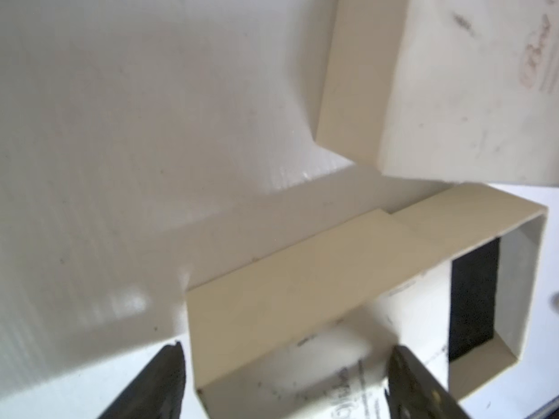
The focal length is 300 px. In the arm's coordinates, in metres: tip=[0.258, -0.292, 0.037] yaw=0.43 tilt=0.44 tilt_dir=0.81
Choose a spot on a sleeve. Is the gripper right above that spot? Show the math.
Sleeve: at (298, 278)
Where the gripper would land: (284, 359)
Offset right in the image ≈ 0.006 m
Offset up in the image ≈ 0.023 m
Image right, in the arm's axes = (cos(yaw), sin(yaw)) = (cos(0.43), sin(0.43)) = (0.909, 0.417)
Image up, in the arm's axes = (-sin(yaw), cos(yaw)) = (-0.417, 0.909)
Move = offset right × image right + offset up × image up = 0.006 × (0.909, 0.417) + 0.023 × (-0.417, 0.909) = (-0.004, 0.023) m
New position = tip + move = (0.258, -0.292) + (-0.004, 0.023) = (0.254, -0.269) m
Length of the move = √((-0.004)² + 0.023²) = 0.023 m
Lined up (within 0.02 m)? 0.023 ≥ 0.02, so no
